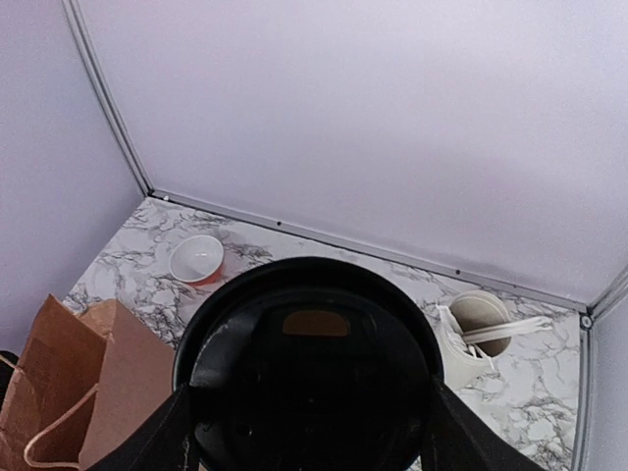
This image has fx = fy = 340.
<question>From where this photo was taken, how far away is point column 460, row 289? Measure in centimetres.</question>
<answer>The camera sees point column 460, row 289 at a depth of 61.1 centimetres.</answer>
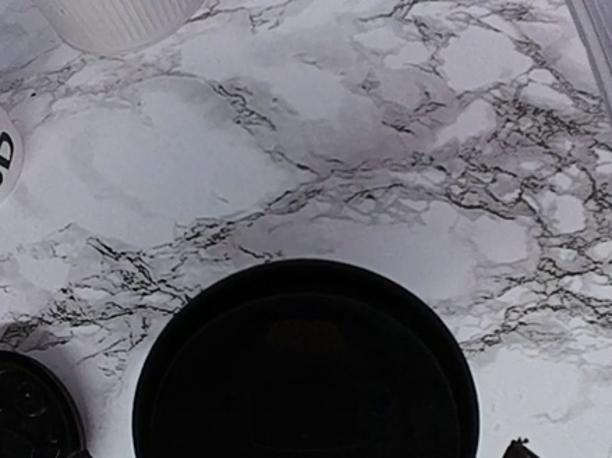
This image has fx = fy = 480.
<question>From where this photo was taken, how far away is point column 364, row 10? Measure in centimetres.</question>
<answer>The camera sees point column 364, row 10 at a depth of 25.4 centimetres.</answer>
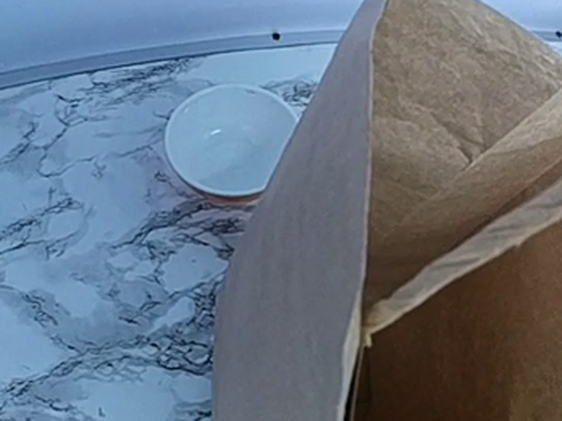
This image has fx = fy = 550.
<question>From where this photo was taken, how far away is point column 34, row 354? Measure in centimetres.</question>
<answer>The camera sees point column 34, row 354 at a depth of 40.9 centimetres.</answer>
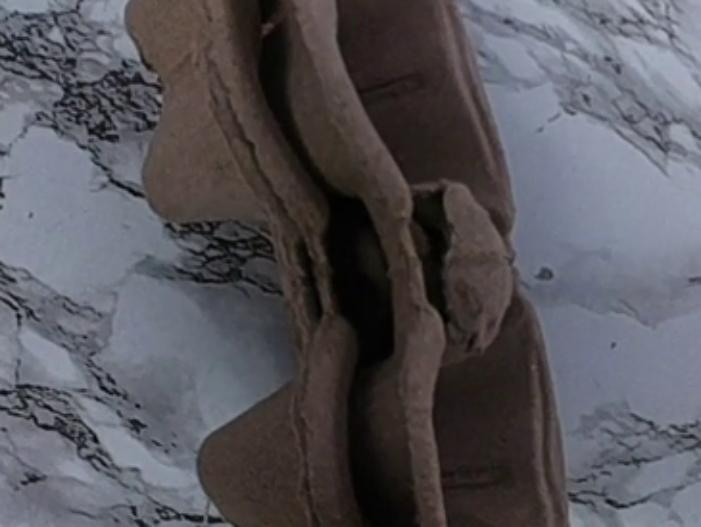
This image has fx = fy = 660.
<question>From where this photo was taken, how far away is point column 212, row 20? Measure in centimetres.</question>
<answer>The camera sees point column 212, row 20 at a depth of 10.9 centimetres.</answer>
